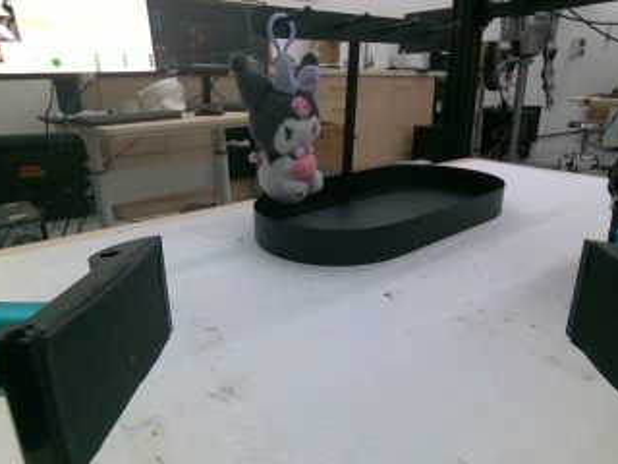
is the camera less than 600 millimetres away from the tray at column 400, row 207
Answer yes or no.
Answer: Yes
Would point column 348, row 22 be farther from the viewpoint than point column 609, row 66? Answer yes or no.
Answer: No
How far off is point column 298, row 236 from whoever took this picture? A rough figure will do. Spell it out.
Answer: Three hundred twenty-four millimetres
